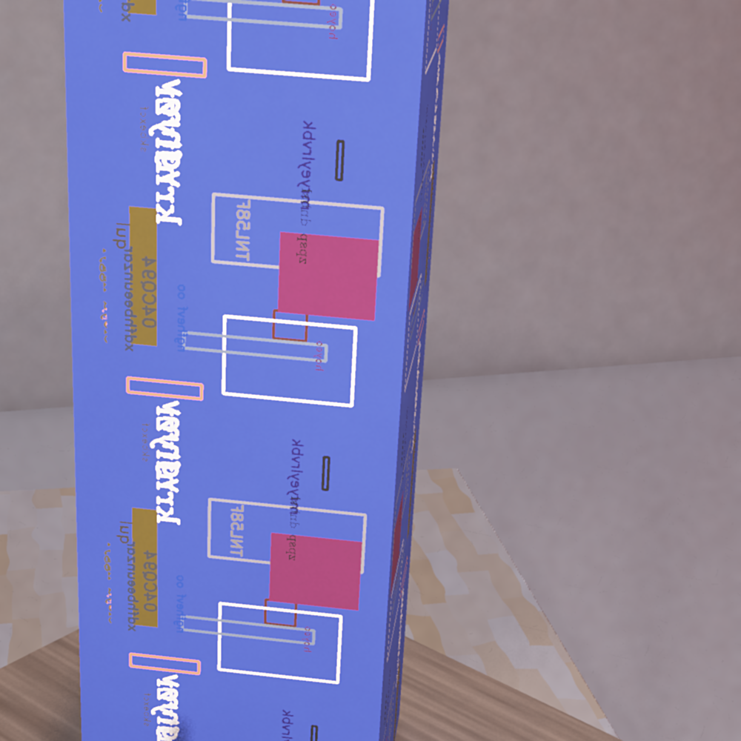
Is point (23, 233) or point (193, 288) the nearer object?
point (193, 288)

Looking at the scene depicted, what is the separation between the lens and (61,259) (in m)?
3.11

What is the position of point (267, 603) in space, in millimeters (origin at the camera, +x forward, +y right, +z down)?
(341, -23, 52)

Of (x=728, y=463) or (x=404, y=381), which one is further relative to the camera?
(x=728, y=463)

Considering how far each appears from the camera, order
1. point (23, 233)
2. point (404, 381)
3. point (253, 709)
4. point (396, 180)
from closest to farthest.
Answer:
point (396, 180), point (404, 381), point (253, 709), point (23, 233)

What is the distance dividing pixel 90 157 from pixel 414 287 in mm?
74

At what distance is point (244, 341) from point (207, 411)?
1.8 centimetres

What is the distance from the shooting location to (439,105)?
1.167ft

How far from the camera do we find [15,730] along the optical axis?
16.45 inches

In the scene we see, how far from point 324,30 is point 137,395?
0.288 feet

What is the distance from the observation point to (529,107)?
3.29 m

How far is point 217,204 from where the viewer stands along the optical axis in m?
0.31

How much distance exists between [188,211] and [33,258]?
112.72 inches

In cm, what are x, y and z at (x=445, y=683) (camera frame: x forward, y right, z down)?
(45.0, 2.2, 9.2)

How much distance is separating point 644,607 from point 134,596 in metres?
2.34

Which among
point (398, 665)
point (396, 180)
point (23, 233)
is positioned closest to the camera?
point (396, 180)

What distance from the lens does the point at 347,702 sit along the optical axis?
349 millimetres

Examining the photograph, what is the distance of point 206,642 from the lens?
34.7cm

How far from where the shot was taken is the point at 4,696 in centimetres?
43.2

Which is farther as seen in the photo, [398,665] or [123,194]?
[398,665]

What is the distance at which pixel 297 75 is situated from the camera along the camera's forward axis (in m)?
0.30

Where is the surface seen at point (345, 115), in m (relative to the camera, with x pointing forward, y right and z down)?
(0.298, -0.005, -0.050)

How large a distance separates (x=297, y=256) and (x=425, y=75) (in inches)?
1.74
